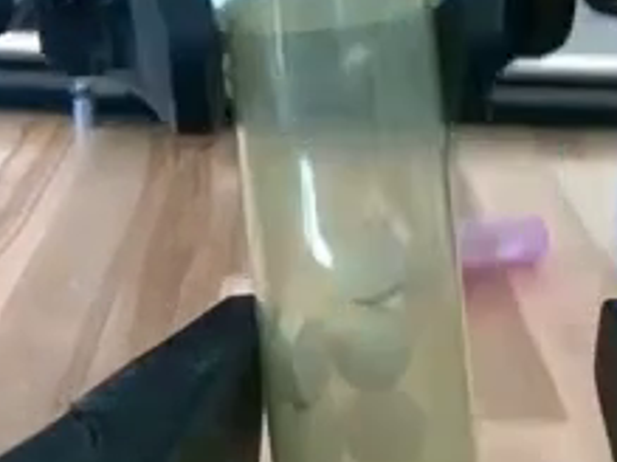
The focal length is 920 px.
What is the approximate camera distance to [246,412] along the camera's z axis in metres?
0.09

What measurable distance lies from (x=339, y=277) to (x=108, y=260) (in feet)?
1.12

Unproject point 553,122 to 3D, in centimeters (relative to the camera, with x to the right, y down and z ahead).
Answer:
(16.5, -7.3, 60.0)

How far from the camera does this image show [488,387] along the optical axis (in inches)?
13.64

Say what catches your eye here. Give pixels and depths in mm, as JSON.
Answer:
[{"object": "yellow-green bottle", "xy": [356, 277], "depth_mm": 95}]

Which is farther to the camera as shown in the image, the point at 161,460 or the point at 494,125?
the point at 494,125

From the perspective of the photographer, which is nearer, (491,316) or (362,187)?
(362,187)

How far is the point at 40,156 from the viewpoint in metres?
0.53

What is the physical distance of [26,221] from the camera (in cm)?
45.6

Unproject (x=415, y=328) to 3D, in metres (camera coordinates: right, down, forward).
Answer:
(0.011, 0.010, 0.095)

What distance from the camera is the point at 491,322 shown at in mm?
388

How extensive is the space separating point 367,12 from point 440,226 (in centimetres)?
2.4

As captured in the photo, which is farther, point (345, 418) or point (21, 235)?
point (21, 235)

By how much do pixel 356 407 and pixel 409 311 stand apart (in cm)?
1.1

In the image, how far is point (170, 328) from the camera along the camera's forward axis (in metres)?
0.38

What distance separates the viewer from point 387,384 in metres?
0.10

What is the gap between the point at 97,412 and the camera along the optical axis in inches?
2.98

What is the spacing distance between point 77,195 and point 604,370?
41.1cm
